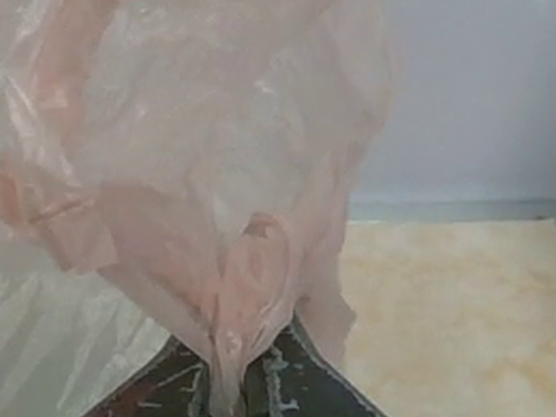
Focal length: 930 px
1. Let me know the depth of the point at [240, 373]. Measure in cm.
About 10.2 cm from the camera.
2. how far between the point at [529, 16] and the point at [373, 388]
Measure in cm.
About 31.7 cm apart.
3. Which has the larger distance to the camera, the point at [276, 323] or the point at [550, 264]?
Farther: the point at [550, 264]
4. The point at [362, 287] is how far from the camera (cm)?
It's about 79.3 cm away.
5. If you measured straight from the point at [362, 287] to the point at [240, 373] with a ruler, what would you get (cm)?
Somewhere around 69.7 cm.
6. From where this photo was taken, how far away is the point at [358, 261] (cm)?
Approximately 81.2 cm.
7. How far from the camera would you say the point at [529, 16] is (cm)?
72.6 cm.
